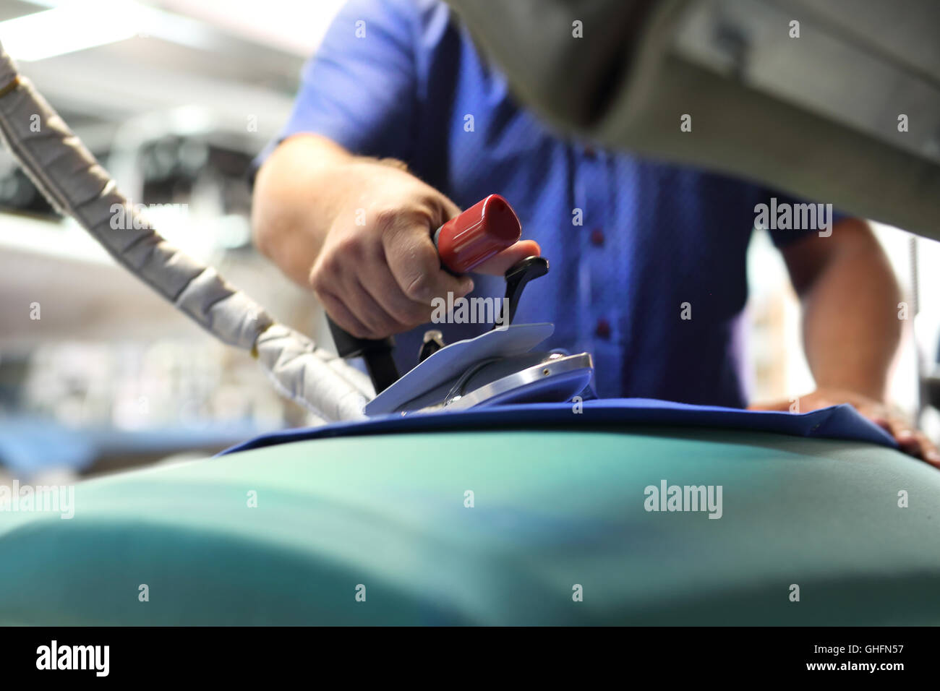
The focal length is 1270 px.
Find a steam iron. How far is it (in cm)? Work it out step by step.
Pixel: (485, 353)
Opposite edges: (419, 413), (534, 256)
Apparent size = √((534 - 419)² + (413 - 256)²) = 195 px
Real size ≈ 15.0 cm
Depth = focal length · real size / apparent size = 1270 · 15.0 / 195 = 97.7 cm
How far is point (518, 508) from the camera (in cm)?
75.0
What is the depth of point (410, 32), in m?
1.443
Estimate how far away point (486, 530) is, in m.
0.727
